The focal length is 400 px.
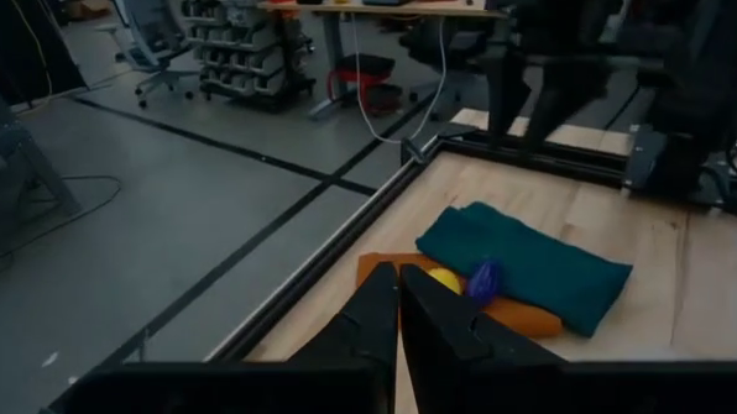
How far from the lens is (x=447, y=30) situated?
8.302 feet

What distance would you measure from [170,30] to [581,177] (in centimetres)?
383.8

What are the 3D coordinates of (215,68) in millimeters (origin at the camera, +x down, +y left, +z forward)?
(-1146, 1267, 3301)

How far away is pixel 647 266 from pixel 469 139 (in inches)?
14.81

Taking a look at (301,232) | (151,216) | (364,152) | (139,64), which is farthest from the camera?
(139,64)

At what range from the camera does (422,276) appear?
0.096m

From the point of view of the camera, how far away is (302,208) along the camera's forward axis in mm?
2145

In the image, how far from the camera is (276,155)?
8.707ft

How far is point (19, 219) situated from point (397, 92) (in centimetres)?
256.9

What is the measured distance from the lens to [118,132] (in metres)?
3.216

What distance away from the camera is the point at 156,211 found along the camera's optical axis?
2254 millimetres

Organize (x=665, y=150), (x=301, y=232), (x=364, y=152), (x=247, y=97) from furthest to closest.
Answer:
(x=247, y=97) → (x=364, y=152) → (x=301, y=232) → (x=665, y=150)

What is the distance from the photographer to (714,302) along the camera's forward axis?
17.86 inches

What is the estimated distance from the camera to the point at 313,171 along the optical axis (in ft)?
8.028

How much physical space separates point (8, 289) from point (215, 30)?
7.326 feet

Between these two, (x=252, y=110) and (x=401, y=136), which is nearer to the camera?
(x=401, y=136)

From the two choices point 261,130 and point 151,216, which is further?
point 261,130

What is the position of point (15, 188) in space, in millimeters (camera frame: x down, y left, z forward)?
(-124, 2365, 2608)

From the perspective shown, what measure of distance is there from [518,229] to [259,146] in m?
2.461

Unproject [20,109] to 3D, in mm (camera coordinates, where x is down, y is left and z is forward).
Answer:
(-879, 3134, 3523)

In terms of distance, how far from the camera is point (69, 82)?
3795 millimetres

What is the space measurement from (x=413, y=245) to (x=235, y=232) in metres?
1.638

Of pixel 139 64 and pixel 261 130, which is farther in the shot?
pixel 139 64
